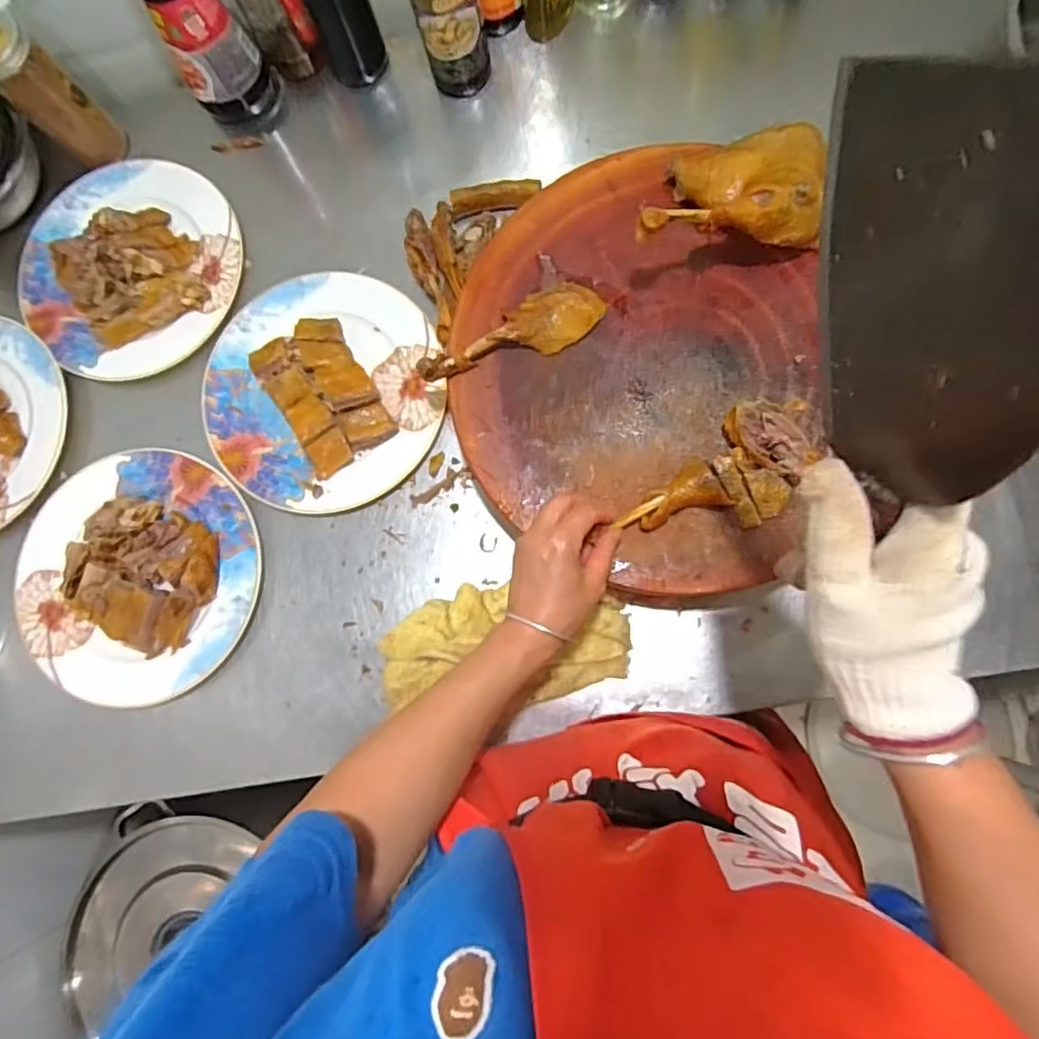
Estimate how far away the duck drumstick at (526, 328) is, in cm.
54.7
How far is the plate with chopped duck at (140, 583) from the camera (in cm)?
62.3
